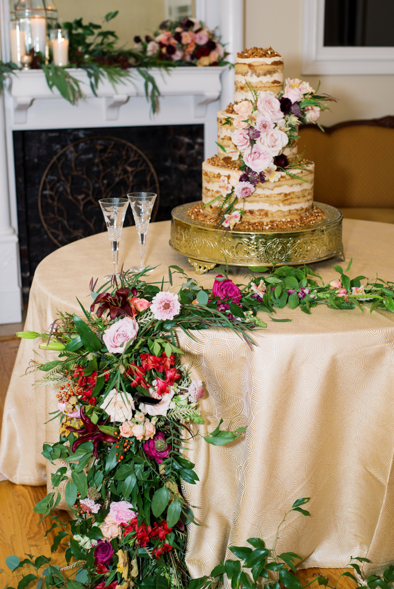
length the glass candle holder at [59, 46] please
0.14 m
Quick one: is the wedding cake at [261, 149] under 0.4 m wide? Reply YES or NO.
YES
Width across the glass candle holder at [59, 46], please.
0.07 m
Tell me how long the floral garland at [266, 141] is, end to end.
0.38 m
What does the floral garland at [266, 141] measure across?
0.21 m
Tell me how long the champagne flute at [114, 226] is, end to end.
0.18 m
Tell me the distance from the viewpoint to the pillar candle at [39, 34].
3.35 m
